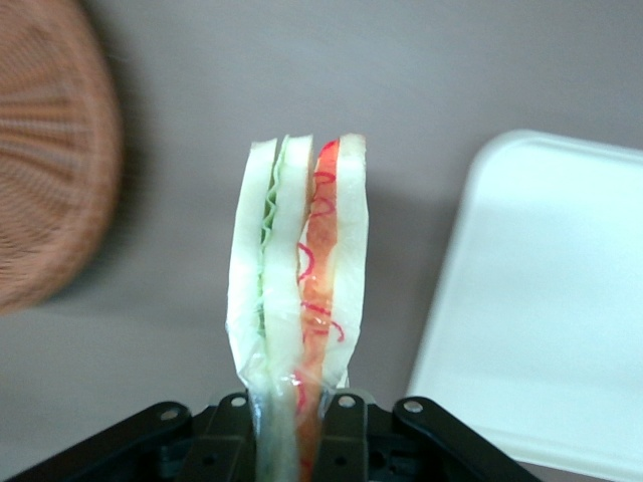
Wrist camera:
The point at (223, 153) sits 0.294 meters from the camera.
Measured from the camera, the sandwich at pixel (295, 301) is 0.123 meters away.
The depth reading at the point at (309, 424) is 0.112 meters.
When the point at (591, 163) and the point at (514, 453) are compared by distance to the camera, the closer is the point at (591, 163).
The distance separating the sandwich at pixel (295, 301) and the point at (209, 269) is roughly 0.219 meters.
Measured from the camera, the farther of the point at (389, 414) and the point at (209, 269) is the point at (209, 269).
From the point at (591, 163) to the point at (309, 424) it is 0.273 meters.
